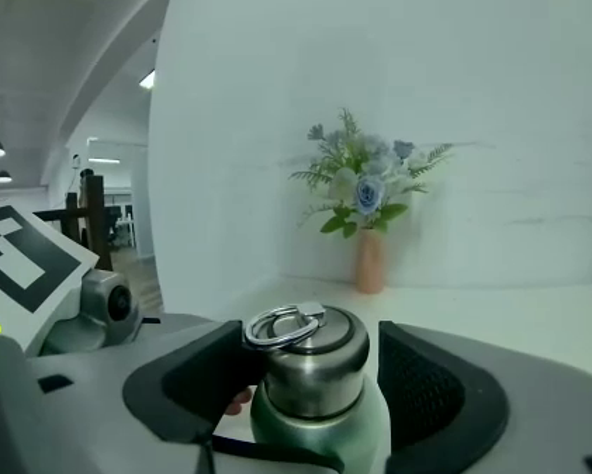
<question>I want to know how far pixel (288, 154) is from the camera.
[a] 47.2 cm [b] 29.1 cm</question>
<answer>[a]</answer>
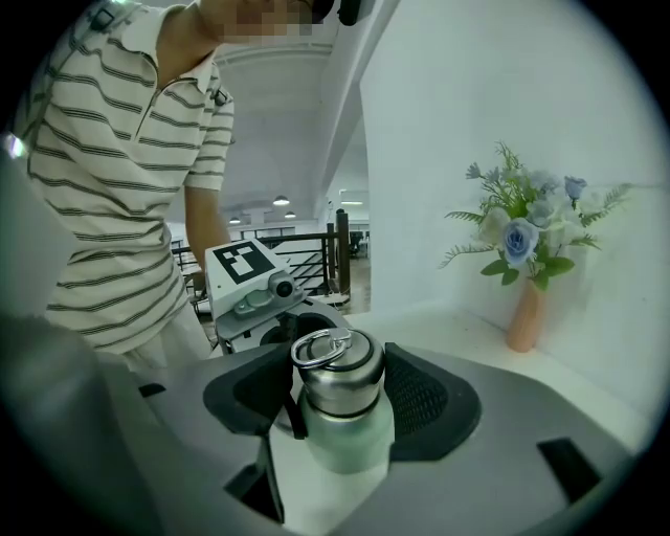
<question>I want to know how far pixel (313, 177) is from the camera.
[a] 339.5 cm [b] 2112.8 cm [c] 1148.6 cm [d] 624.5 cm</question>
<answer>[a]</answer>
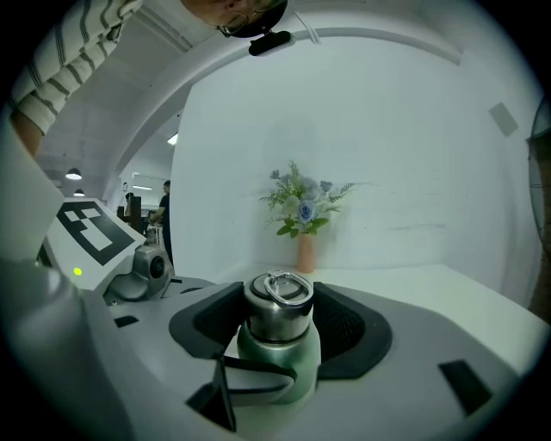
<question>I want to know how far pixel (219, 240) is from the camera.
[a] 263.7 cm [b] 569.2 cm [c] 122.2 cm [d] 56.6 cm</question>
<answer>[d]</answer>
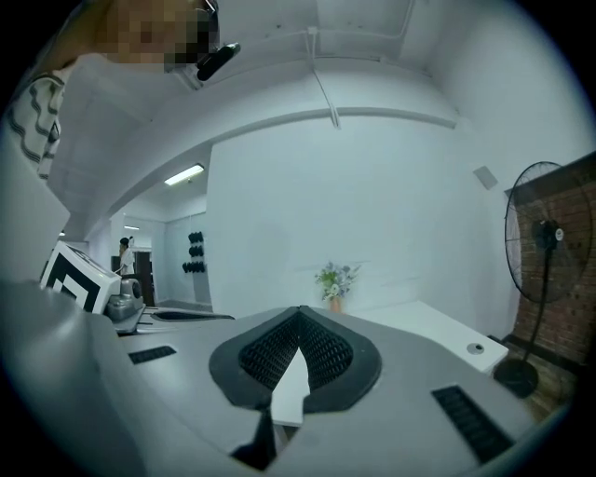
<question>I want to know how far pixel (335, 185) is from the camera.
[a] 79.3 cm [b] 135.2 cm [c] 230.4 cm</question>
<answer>[a]</answer>
